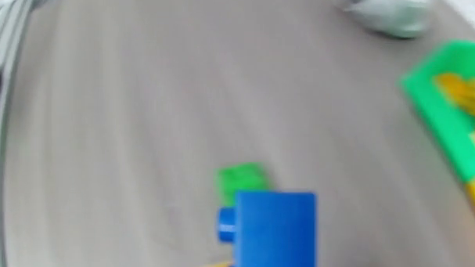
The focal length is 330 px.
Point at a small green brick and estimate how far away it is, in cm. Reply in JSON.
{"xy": [246, 176], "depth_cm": 22.9}
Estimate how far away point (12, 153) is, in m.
0.234
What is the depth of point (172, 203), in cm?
23.2
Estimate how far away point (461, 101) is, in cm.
27.7
